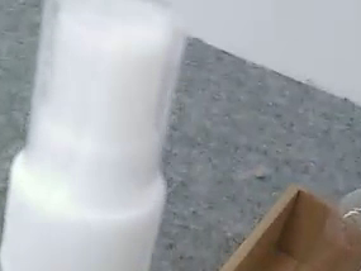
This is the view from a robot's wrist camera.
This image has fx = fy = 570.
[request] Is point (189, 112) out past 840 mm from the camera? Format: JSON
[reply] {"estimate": false}
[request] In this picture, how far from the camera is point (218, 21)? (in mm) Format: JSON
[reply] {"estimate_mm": 496}
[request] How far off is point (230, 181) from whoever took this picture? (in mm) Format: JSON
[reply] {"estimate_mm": 393}
